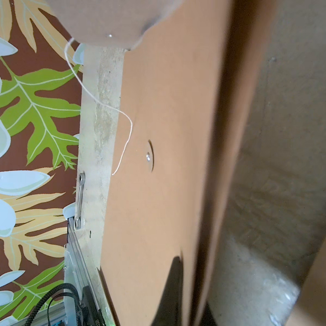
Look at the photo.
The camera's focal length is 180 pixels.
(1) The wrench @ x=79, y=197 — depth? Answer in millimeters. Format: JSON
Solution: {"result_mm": 436}
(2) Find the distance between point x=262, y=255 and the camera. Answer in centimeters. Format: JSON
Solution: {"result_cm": 9.8}
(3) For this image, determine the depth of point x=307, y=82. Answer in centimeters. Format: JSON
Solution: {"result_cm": 7.8}
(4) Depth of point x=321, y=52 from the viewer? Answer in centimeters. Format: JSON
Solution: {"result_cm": 7.3}
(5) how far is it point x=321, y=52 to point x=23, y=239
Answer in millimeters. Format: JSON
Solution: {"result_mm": 653}
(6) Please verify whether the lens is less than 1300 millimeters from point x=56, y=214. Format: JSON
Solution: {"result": true}
